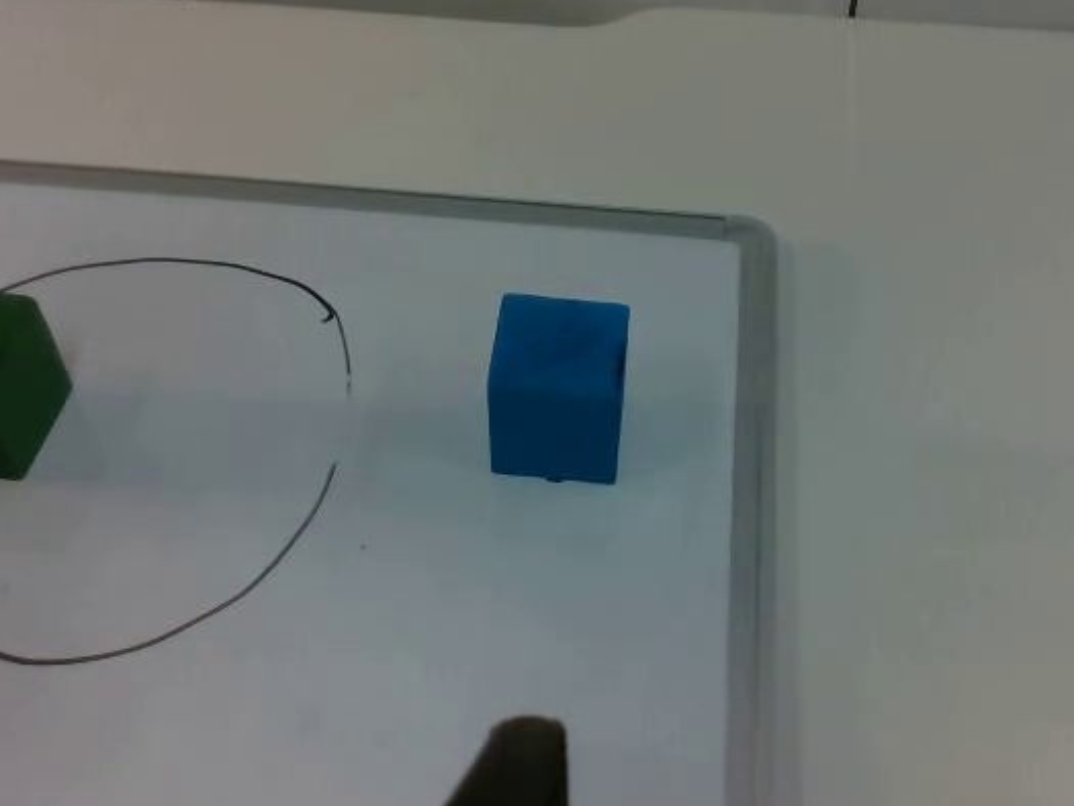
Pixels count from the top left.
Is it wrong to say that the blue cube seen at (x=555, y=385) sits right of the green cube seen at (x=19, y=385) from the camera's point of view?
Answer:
no
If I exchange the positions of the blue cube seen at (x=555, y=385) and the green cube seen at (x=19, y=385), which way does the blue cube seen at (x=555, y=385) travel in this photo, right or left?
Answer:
left
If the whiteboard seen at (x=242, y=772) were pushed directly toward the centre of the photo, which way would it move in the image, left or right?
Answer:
right
